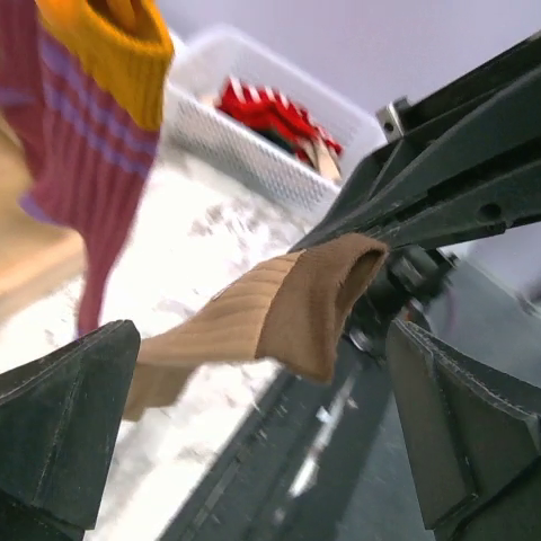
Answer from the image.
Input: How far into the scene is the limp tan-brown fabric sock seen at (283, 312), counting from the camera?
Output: 15.8 cm.
